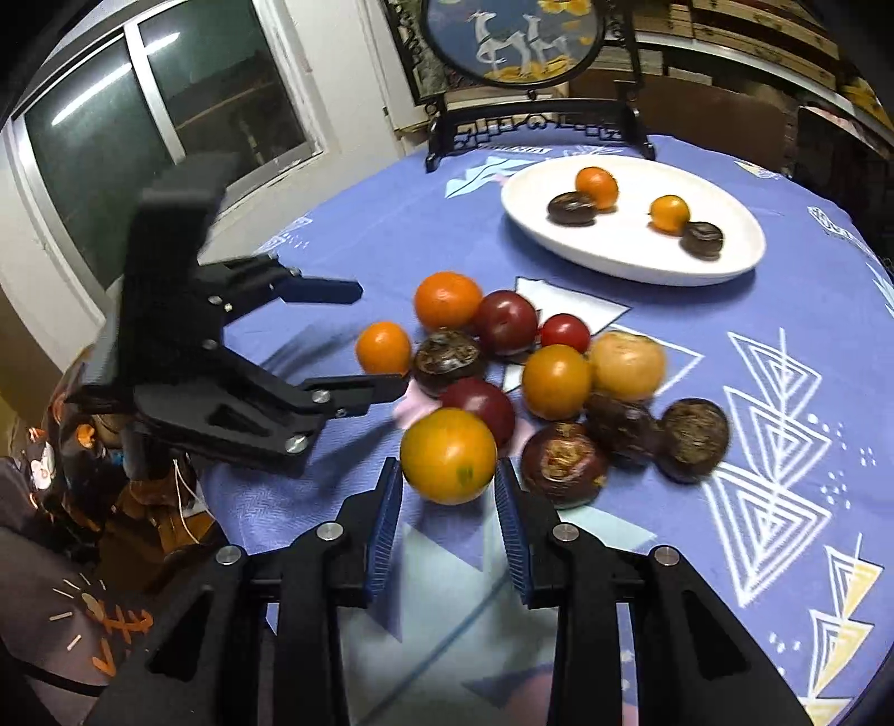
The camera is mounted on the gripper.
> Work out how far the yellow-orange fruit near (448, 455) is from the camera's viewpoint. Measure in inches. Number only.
4
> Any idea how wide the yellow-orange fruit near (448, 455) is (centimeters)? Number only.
3
